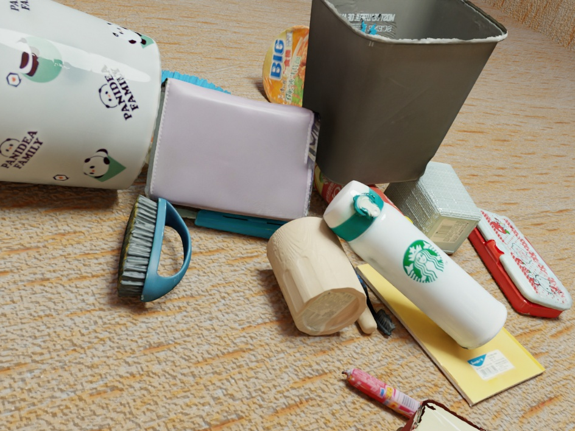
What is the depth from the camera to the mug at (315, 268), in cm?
62.3
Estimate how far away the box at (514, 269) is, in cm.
81.0
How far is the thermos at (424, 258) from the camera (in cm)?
61.1
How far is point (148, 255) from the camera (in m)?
0.564
